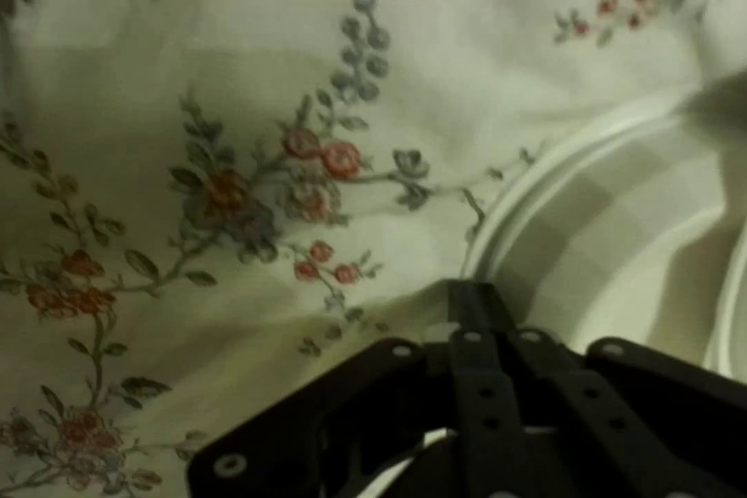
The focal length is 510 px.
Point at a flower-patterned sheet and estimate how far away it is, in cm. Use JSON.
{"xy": [229, 164], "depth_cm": 14.0}
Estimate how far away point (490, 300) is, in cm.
15.2
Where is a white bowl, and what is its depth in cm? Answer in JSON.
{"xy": [604, 244], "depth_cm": 14.5}
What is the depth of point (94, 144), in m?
0.132
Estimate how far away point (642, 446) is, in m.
0.082
